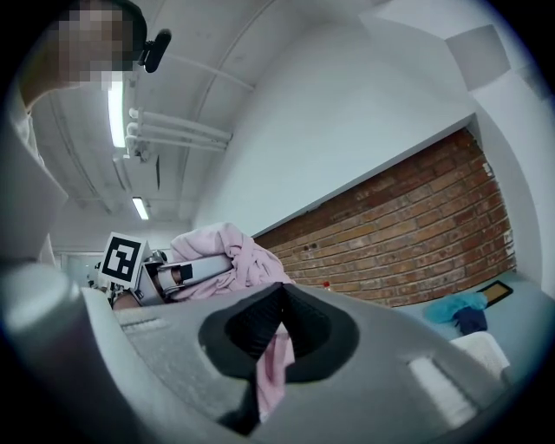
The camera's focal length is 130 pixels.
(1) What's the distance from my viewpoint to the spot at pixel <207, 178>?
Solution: 8 feet
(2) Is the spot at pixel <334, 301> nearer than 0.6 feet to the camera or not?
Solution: Yes
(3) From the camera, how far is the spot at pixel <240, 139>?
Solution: 4 feet
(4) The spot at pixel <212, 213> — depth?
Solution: 7 feet
